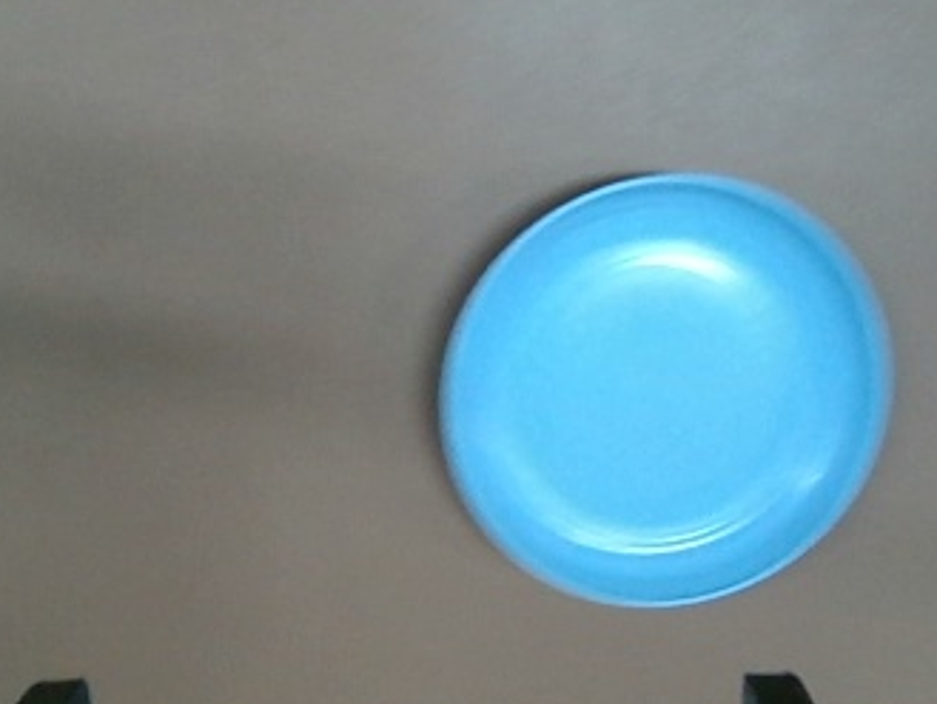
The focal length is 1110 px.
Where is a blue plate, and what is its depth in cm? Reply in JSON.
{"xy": [667, 369], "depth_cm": 50.1}
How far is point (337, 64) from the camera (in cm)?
47.0
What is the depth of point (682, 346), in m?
0.500
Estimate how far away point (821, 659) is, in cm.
54.3
